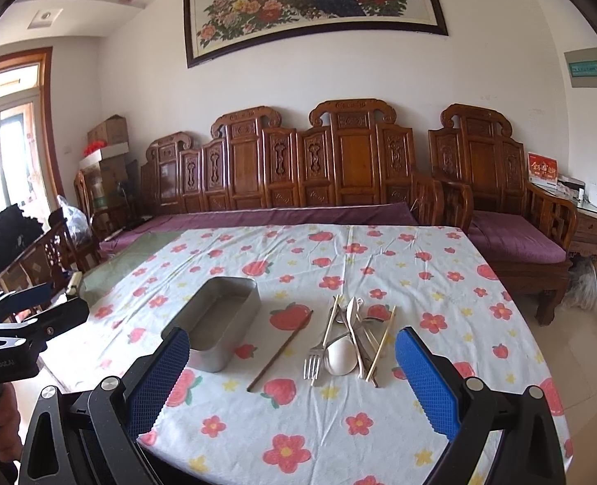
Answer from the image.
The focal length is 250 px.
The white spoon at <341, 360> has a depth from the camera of 34 cm.
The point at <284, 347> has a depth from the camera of 40 cm.
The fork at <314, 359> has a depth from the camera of 37 cm.
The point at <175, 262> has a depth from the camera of 76 cm.
